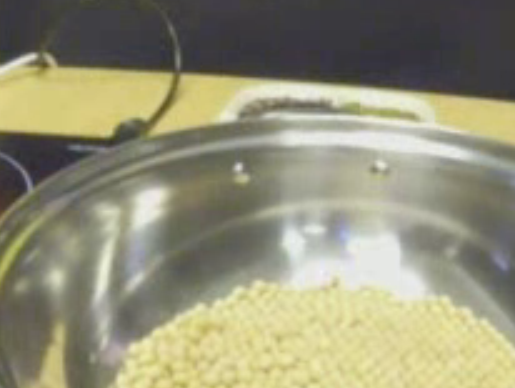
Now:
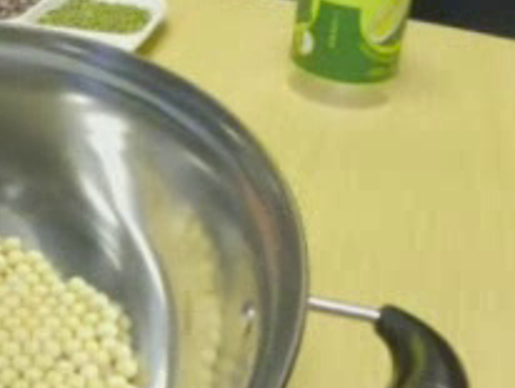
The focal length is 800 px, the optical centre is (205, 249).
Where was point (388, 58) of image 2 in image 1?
out of view
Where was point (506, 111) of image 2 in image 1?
out of view
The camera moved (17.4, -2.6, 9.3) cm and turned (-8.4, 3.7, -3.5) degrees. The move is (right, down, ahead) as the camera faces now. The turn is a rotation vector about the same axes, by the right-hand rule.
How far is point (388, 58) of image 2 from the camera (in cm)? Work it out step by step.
In image 1: out of view, so can't triangulate
Estimated depth ~ 41.6 cm
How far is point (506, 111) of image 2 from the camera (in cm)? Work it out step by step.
In image 1: out of view, so can't triangulate
Estimated depth ~ 44.3 cm
